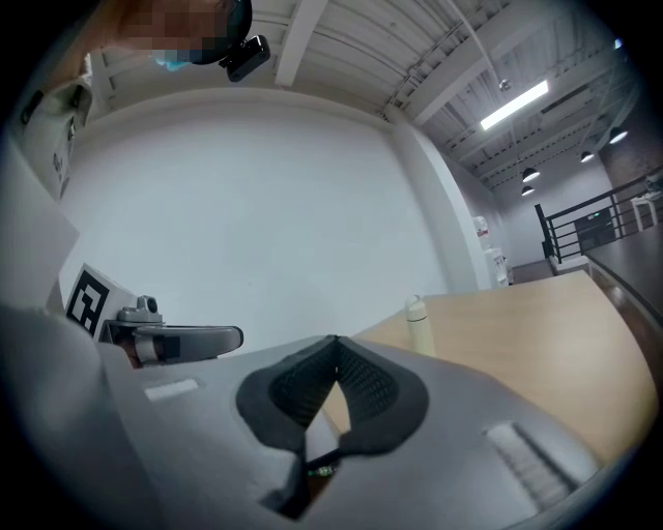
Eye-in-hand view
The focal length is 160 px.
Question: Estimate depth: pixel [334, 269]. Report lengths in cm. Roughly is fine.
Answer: Maybe 82 centimeters.

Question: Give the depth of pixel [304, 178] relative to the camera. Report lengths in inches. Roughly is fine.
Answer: Roughly 34 inches.

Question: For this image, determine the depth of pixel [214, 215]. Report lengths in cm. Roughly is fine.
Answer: The camera is 62 centimeters from pixel [214, 215].

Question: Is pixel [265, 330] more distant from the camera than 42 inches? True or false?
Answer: False.

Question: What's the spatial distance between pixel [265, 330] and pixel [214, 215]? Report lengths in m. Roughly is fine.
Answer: That's roughly 0.58 meters.

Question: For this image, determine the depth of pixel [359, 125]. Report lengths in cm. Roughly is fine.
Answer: That's 129 centimeters.

